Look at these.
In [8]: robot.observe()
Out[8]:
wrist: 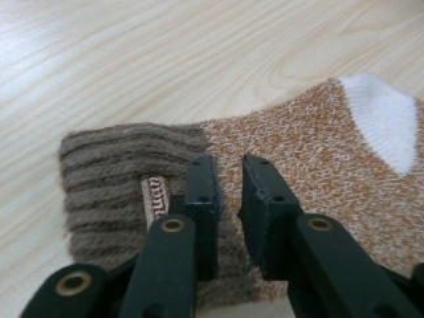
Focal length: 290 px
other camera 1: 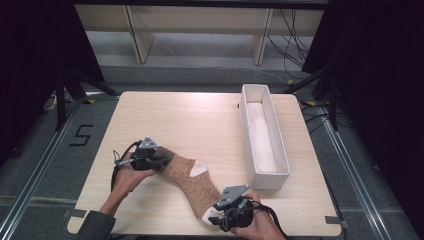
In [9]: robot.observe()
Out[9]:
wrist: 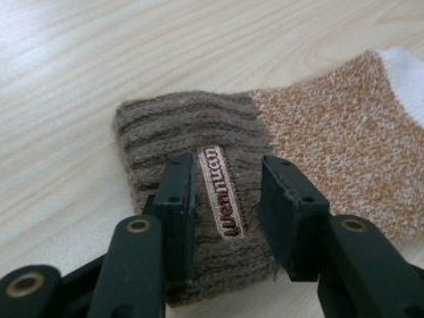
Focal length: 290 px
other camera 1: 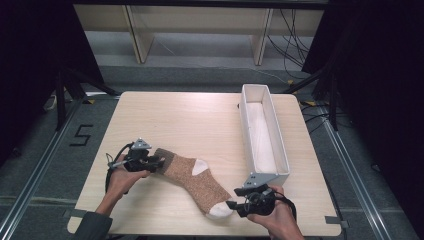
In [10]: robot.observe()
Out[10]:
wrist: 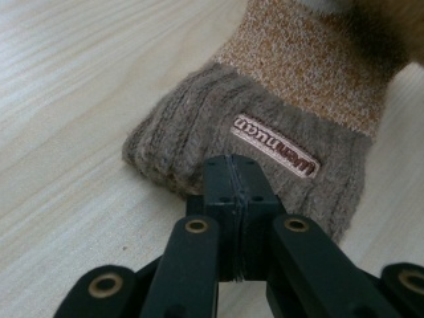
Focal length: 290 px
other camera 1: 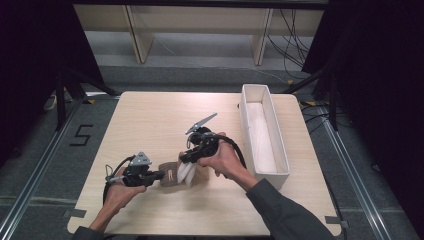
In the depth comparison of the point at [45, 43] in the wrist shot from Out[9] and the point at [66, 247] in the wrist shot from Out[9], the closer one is the point at [66, 247] in the wrist shot from Out[9].
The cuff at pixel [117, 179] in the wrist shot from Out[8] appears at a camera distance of 13 cm.
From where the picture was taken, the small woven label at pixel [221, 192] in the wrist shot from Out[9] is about 12 cm away.
